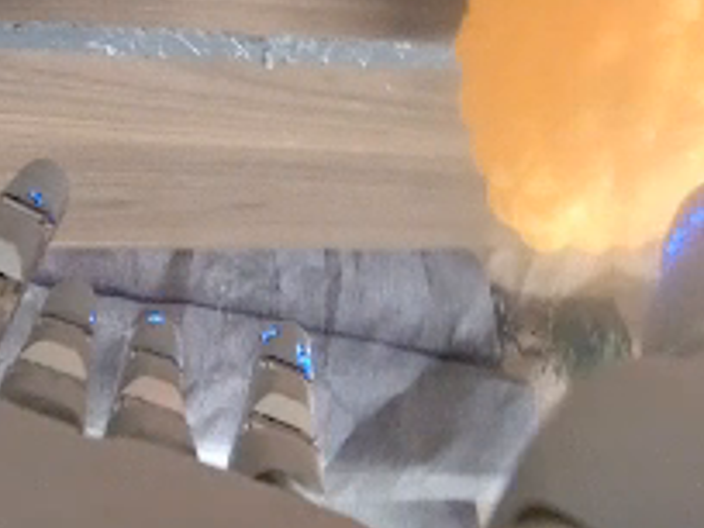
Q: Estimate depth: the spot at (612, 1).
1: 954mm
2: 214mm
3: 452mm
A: 2
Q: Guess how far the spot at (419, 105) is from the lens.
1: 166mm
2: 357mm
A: 2
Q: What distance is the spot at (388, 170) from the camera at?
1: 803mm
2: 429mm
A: 2
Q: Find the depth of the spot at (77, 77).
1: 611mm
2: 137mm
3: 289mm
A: 3
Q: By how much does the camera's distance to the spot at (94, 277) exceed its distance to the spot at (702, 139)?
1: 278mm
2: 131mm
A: 1
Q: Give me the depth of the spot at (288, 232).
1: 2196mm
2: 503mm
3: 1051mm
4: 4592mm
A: 2
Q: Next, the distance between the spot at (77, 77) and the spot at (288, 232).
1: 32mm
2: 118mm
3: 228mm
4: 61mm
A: 3
